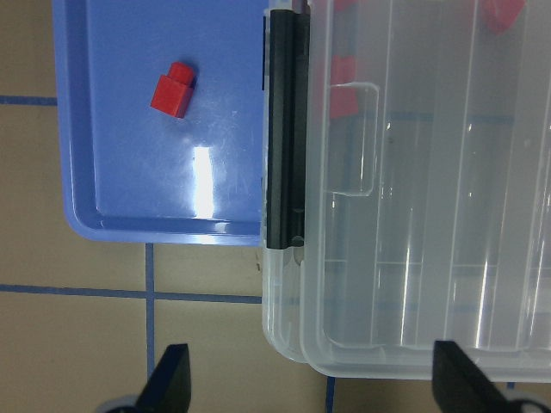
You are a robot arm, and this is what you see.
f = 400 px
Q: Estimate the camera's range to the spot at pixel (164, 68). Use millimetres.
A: Around 460 millimetres.
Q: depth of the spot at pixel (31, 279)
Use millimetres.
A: Around 512 millimetres.
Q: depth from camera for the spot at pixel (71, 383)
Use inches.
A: Around 21.3 inches.
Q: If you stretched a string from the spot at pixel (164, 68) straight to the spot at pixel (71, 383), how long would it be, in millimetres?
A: Around 433 millimetres.
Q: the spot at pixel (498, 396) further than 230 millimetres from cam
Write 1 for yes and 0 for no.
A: 0
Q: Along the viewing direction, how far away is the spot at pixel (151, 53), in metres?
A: Around 0.457 metres.
